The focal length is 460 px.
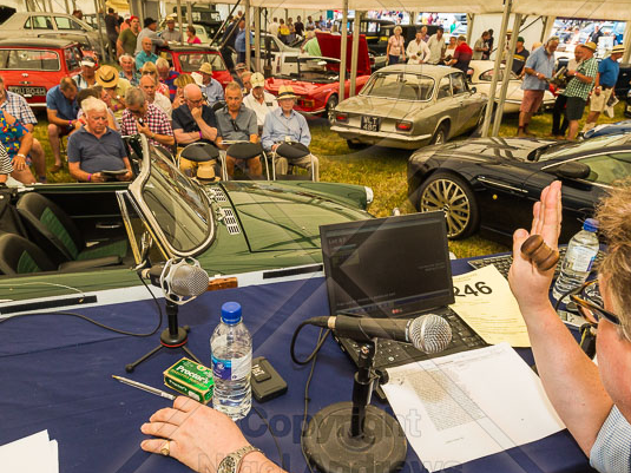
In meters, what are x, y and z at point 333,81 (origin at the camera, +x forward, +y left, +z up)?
(9.69, -0.40, 3.16)

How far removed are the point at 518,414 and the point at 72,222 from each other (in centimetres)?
295

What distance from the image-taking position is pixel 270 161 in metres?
5.60

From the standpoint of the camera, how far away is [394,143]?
6.69m

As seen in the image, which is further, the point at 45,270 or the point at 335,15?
the point at 335,15

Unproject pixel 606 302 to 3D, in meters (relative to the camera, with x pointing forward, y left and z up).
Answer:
(0.84, -0.55, -0.13)

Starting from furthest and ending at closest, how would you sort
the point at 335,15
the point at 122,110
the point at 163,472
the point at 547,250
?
the point at 335,15
the point at 122,110
the point at 547,250
the point at 163,472

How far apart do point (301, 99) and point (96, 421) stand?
27.3ft

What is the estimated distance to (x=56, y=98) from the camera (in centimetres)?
641

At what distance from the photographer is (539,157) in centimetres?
453

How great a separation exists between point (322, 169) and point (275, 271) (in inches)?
183

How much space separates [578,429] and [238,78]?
837cm

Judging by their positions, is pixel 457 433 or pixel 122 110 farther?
pixel 122 110

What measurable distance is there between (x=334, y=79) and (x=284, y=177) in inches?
224

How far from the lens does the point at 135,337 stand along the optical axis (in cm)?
166

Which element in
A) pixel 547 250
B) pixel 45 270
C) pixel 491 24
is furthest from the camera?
pixel 491 24

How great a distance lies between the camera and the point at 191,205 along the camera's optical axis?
252cm

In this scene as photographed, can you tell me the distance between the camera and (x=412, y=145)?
22.4ft

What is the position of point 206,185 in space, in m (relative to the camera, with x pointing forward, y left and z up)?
(3.32, 0.77, 0.35)

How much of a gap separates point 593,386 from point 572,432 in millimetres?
149

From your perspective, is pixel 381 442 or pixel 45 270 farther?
pixel 45 270

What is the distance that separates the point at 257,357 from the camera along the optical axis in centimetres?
153

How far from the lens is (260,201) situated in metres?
3.06
